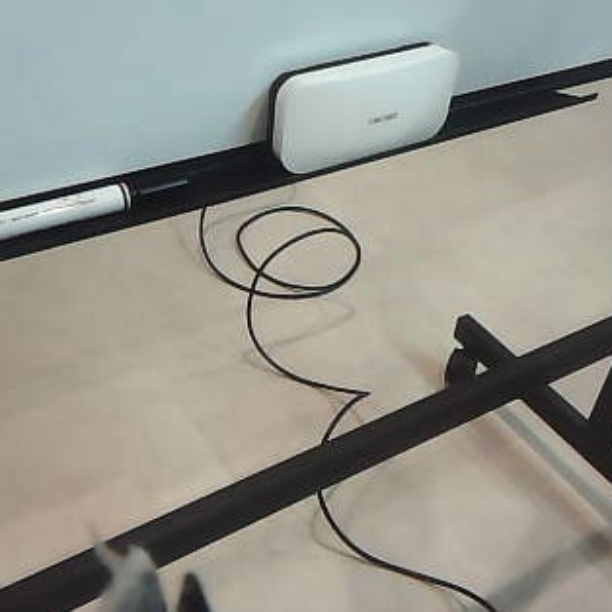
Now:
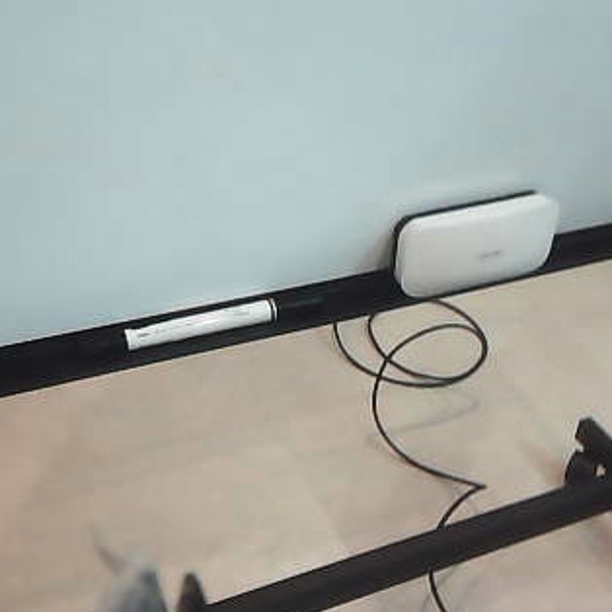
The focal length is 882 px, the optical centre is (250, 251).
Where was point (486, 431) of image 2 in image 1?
[364, 338]
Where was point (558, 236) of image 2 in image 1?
[455, 98]
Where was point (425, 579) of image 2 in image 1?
[315, 495]
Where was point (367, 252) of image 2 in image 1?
[239, 120]
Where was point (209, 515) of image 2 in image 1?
[76, 453]
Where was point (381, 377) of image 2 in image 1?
[253, 291]
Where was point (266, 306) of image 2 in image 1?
[116, 192]
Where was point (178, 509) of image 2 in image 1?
[41, 450]
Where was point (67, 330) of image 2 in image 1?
out of view
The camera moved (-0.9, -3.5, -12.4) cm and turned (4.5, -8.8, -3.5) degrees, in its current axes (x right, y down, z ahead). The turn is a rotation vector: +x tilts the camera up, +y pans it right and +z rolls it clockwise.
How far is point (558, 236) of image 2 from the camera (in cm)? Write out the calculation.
In image 1: (455, 98)
Lens distortion: small
Corrected for the turn = (455, 98) rotated by (-4.5, 8.8, 3.5) degrees = (609, 180)
Shift in y = 180 - 236 = -56 px
Pixels from centre = 180 - 251 = -71 px
Depth = (focal length * move down - pixels from centre * move ahead) / shift = (882 * (-3.5) - (-71) * (-12.4)) / (-56) = (-3087 - 880.4) / (-56) = -3967.4 / (-56) = 70.8 cm
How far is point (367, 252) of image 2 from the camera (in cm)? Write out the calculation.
In image 1: (239, 120)
Lens distortion: small
Corrected for the turn = (239, 120) rotated by (-4.5, 8.8, 3.5) degrees = (381, 193)
Shift in y = 193 - 252 = -59 px
Pixels from centre = 193 - 251 = -58 px
Depth = (focal length * move down - pixels from centre * move ahead) / shift = (882 * (-3.5) - (-58) * (-12.4)) / (-59) = (-3087 - 719.2) / (-59) = -3806.2 / (-59) = 64.5 cm
